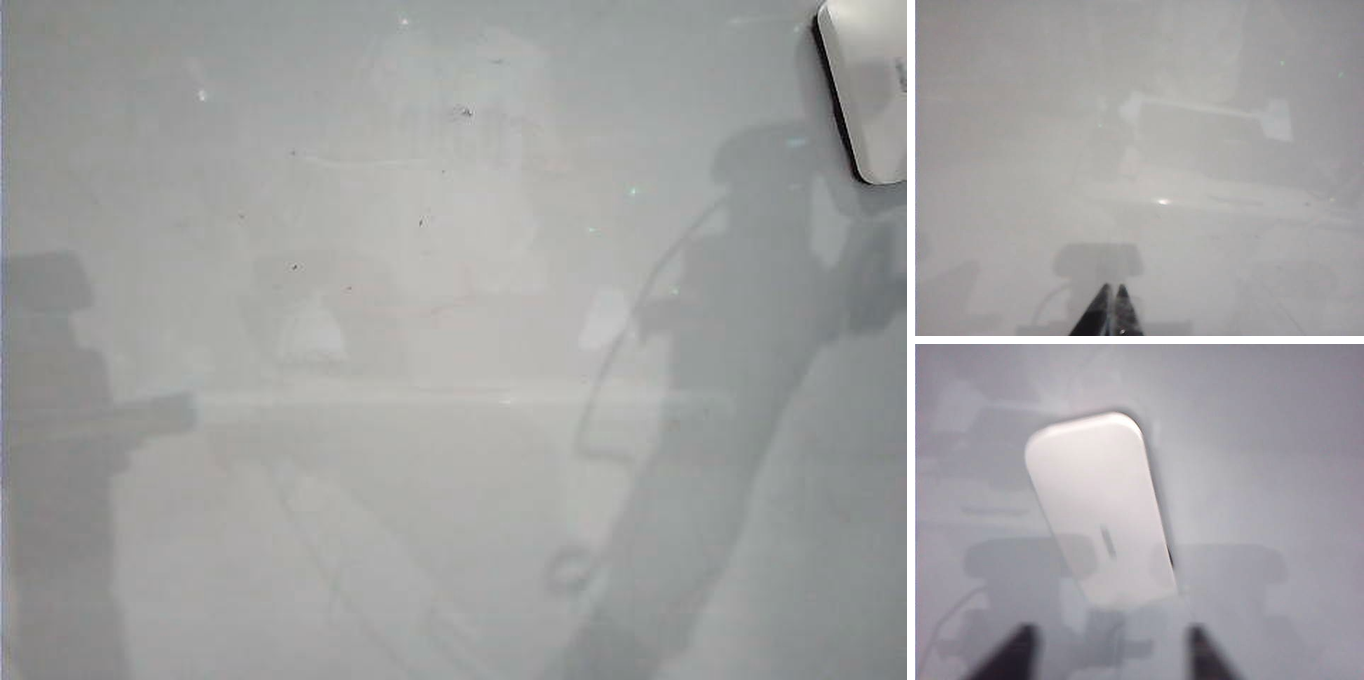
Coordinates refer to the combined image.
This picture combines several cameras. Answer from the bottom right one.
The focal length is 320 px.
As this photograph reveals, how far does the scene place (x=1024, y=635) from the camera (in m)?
0.092

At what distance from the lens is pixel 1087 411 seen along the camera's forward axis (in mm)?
160

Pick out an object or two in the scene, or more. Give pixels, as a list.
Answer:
- eraser (1101, 508)

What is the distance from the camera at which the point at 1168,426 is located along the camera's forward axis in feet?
0.542

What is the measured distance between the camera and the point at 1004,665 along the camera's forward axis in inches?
3.06

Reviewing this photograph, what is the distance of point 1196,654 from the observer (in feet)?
0.292

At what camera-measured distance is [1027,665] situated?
90mm

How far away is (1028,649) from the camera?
0.302 ft
